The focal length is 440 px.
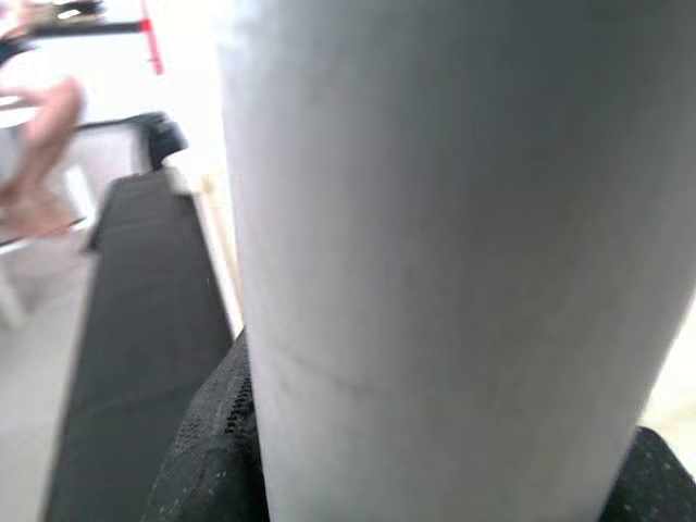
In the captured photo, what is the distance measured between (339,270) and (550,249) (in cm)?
2.1

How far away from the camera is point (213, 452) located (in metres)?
0.061

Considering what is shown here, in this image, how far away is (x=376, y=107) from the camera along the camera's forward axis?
4.0cm

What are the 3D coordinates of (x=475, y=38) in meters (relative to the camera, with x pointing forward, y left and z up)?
(0.037, -0.011, 0.018)

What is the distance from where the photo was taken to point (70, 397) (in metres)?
0.324

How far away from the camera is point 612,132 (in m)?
0.039

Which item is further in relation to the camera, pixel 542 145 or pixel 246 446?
pixel 246 446

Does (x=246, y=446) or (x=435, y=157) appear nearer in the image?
(x=435, y=157)

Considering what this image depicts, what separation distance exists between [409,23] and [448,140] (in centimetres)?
1.0

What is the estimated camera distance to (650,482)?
0.210 feet

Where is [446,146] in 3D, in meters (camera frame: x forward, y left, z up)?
(0.040, -0.009, 0.010)

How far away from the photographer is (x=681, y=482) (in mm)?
64

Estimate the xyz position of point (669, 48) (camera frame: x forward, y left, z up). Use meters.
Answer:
(0.037, -0.027, 0.017)

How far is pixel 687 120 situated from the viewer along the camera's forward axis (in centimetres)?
3.9

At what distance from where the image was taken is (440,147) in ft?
0.130

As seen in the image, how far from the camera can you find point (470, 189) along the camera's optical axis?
4.1 centimetres

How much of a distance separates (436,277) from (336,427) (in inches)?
0.98

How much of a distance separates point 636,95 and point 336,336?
37 mm

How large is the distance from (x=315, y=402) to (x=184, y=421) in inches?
0.89
